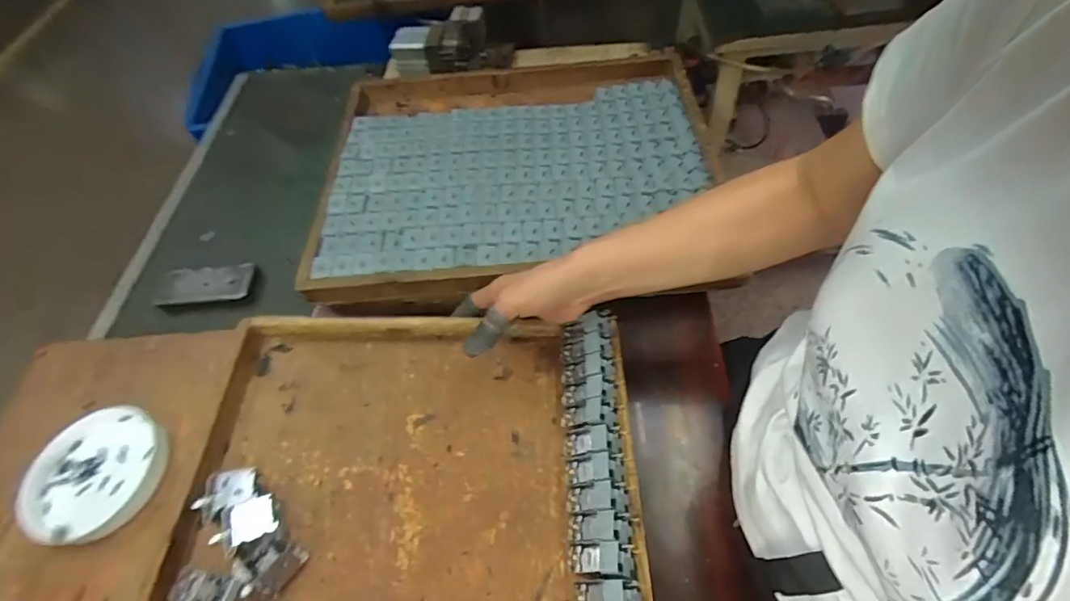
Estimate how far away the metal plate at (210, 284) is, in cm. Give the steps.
Edges: (154, 290), (253, 281)
Actual span ~ 12.9 cm
Span in pixels = sqrt((253 - 154)**2 + (290 - 281)**2) = 99 px
Focal length ~ 500 px
Depth = focal length * actual span / span in pixels = 500 * 12.9 / 99 = 65.2 cm
